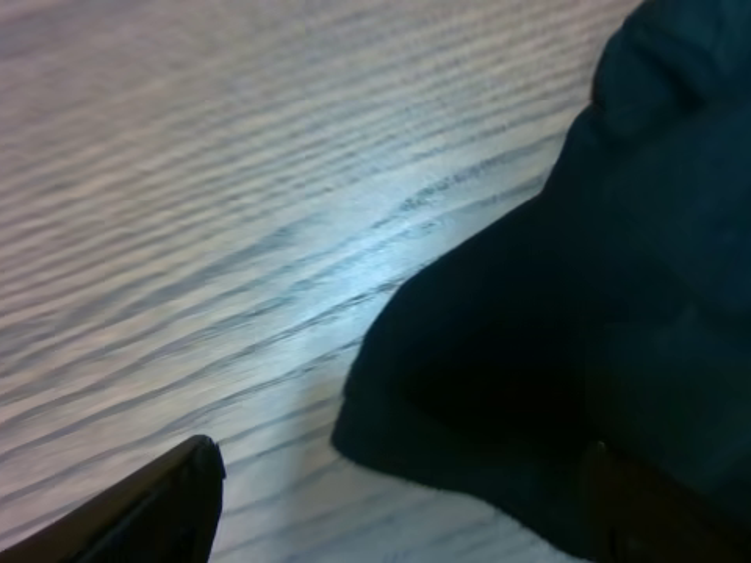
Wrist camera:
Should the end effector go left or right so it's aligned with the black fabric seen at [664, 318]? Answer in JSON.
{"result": "right"}
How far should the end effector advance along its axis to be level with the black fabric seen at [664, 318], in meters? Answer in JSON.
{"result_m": 0.045}
